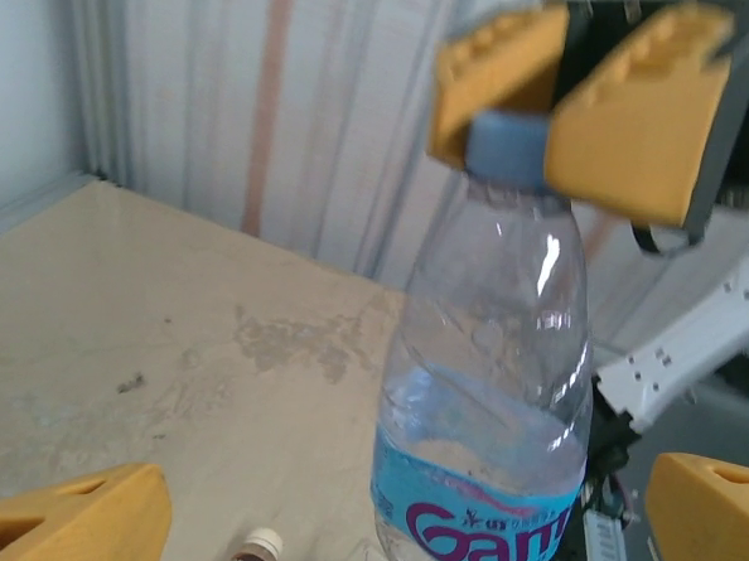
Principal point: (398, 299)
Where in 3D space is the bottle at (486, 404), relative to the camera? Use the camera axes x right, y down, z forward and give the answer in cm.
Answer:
(2.5, 3.0, 14.1)
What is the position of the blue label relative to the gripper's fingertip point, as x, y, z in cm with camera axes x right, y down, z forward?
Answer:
(2.7, 3.8, 5.5)
